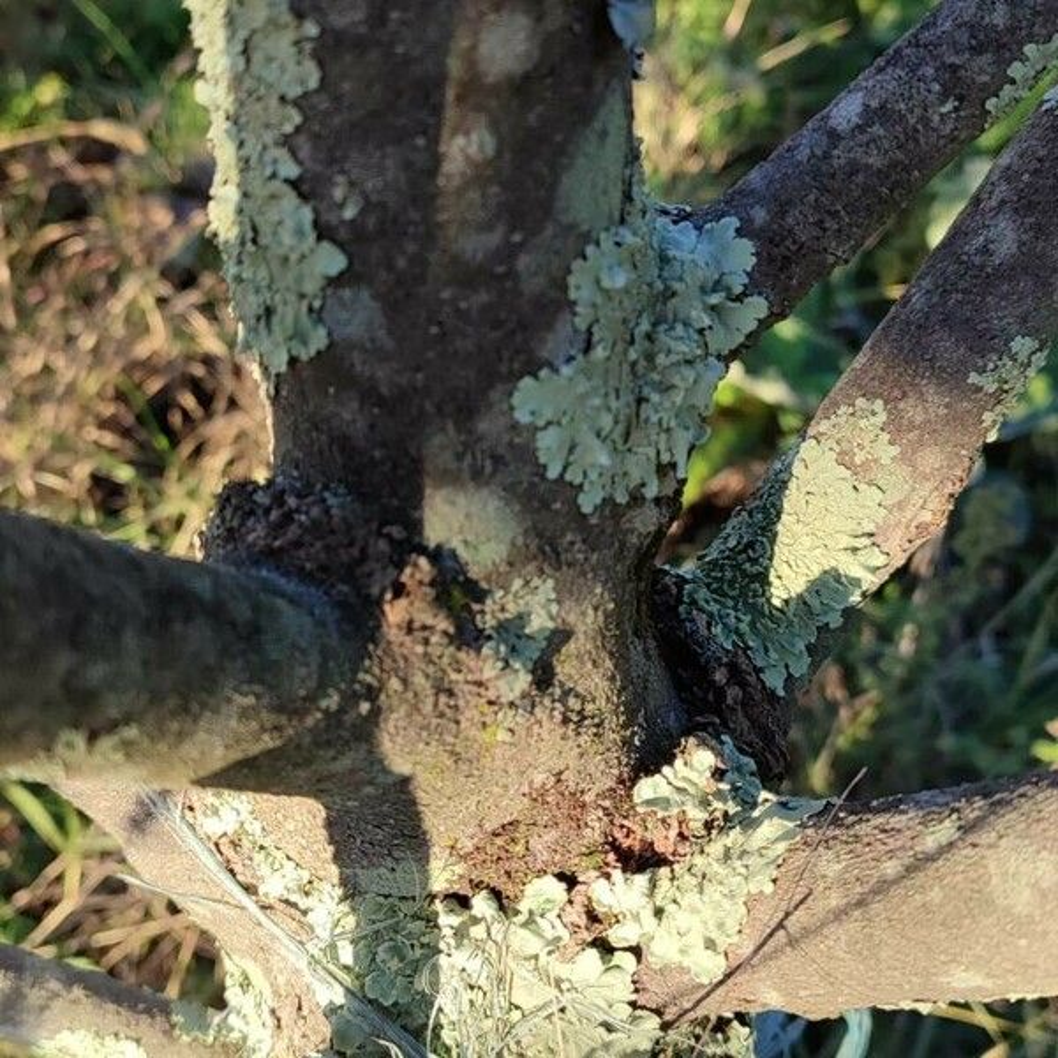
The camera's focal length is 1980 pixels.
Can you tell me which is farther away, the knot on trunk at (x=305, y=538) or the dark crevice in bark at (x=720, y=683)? The dark crevice in bark
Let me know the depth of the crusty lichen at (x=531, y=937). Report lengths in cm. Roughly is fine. 39 cm
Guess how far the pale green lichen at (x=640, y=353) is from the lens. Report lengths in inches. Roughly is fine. 14 in
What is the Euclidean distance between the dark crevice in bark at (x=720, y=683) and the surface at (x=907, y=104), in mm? 125 mm
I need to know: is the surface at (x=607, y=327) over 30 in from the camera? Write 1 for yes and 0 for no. 0
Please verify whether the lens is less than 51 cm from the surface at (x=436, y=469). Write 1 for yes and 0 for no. 1
